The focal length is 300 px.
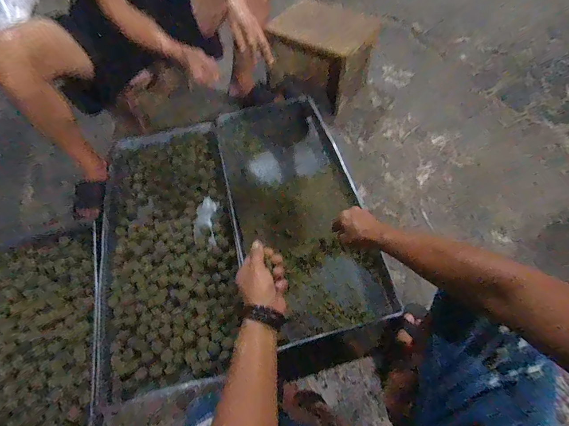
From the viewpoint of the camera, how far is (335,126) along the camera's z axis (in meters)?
1.085

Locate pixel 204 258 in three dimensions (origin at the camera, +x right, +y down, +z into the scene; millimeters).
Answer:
(-227, 129, 845)

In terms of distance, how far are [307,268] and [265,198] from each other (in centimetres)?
26.7

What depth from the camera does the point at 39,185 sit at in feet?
3.370

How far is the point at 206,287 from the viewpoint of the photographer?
808 mm

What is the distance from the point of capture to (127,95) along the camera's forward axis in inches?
42.43

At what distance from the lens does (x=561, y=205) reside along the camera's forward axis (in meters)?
0.966

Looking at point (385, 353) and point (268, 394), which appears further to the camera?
point (385, 353)

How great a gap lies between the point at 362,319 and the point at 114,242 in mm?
736

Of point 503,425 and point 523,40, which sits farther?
point 523,40

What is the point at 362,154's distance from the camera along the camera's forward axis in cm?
106.1

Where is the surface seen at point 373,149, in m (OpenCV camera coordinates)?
(0.321, -0.228, 1.069)

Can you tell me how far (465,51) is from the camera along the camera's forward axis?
1.282m

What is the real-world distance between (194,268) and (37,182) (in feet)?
2.237

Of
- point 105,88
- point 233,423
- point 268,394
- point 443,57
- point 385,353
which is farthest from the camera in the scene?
point 443,57

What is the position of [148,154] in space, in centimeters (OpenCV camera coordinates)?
(-47.2, -20.3, 103.6)

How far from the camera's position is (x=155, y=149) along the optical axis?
104.2 cm

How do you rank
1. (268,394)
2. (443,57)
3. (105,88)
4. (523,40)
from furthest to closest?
(443,57), (523,40), (105,88), (268,394)

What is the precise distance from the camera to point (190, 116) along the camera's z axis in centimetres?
122.0

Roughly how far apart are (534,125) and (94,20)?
5.170ft

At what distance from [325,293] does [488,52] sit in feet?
4.111

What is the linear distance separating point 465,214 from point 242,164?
0.739 meters

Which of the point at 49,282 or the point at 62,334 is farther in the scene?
the point at 49,282
